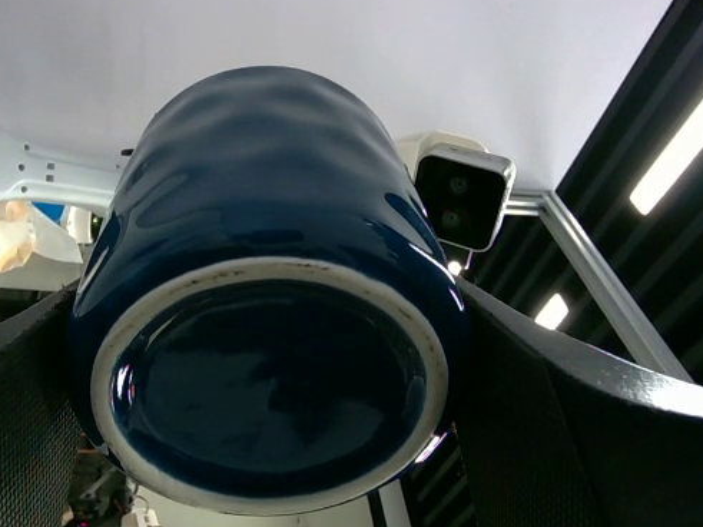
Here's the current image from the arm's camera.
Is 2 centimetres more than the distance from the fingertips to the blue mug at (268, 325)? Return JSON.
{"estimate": false}
